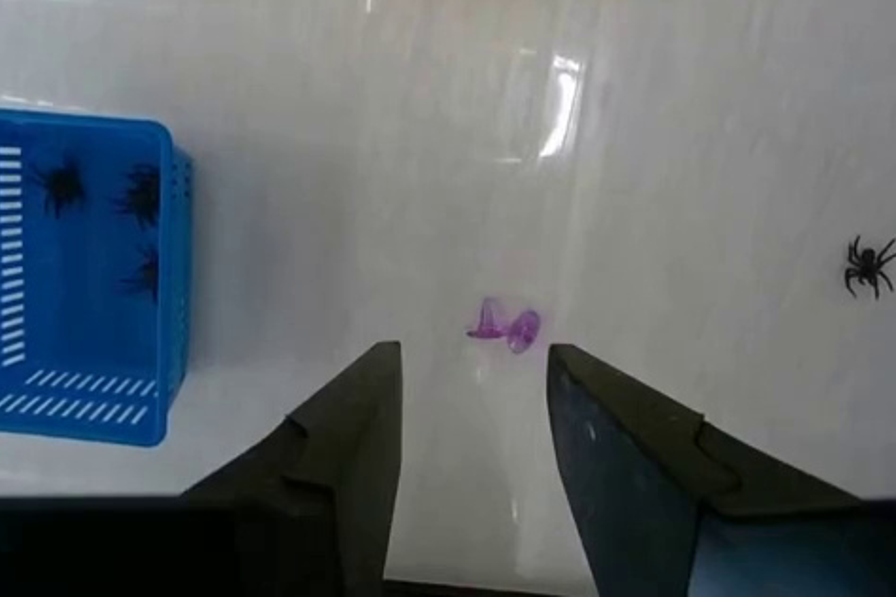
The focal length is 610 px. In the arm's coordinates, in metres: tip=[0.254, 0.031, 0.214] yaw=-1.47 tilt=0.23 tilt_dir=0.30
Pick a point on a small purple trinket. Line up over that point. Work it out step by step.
Small purple trinket: pixel (522, 331)
Where the gripper would land: (461, 250)
Error right in the image ≈ 0.034 m
Error up in the image ≈ -0.045 m
Image right, in the arm's axes = (cos(yaw), sin(yaw)) = (cos(-1.47), sin(-1.47)) = (0.101, -0.995)
Image up, in the arm's axes = (-sin(yaw), cos(yaw)) = (0.995, 0.101)
Move = error right × image right + error up × image up = 0.034 × (0.101, -0.995) + (-0.045) × (0.995, 0.101) = (-0.041, -0.038) m
New position = tip + move = (0.254, 0.031) + (-0.041, -0.038) = (0.213, -0.007) m
Distance to move = √((-0.041)² + (-0.038)²) = 0.056 m
Lined up before moving (within 0.02 m)? 0.056 ≥ 0.02, so no
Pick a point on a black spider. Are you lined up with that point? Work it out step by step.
Black spider: pixel (866, 259)
Where the gripper would land: (461, 250)
Error right in the image ≈ 0.214 m
Error up in the image ≈ -0.005 m
Image right, in the arm's axes = (cos(yaw), sin(yaw)) = (cos(-1.47), sin(-1.47)) = (0.101, -0.995)
Image up, in the arm's axes = (-sin(yaw), cos(yaw)) = (0.995, 0.101)
Move = error right × image right + error up × image up = 0.214 × (0.101, -0.995) + (-0.005) × (0.995, 0.101) = (0.017, -0.213) m
New position = tip + move = (0.254, 0.031) + (0.017, -0.213) = (0.271, -0.182) m
Distance to move = √(0.017² + (-0.213)²) = 0.214 m
Lined up (within 0.02 m)? 0.214 ≥ 0.02, so no
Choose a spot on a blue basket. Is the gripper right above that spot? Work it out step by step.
Blue basket: pixel (57, 324)
Where the gripper would land: (461, 250)
Error right in the image ≈ -0.222 m
Error up in the image ≈ -0.042 m
Image right, in the arm's axes = (cos(yaw), sin(yaw)) = (cos(-1.47), sin(-1.47)) = (0.101, -0.995)
Image up, in the arm's axes = (-sin(yaw), cos(yaw)) = (0.995, 0.101)
Move = error right × image right + error up × image up = -0.222 × (0.101, -0.995) + (-0.042) × (0.995, 0.101) = (-0.064, 0.217) m
New position = tip + move = (0.254, 0.031) + (-0.064, 0.217) = (0.190, 0.248) m
Distance to move = √((-0.064)² + 0.217²) = 0.226 m
Lined up (within 0.02 m)? 0.226 ≥ 0.02, so no
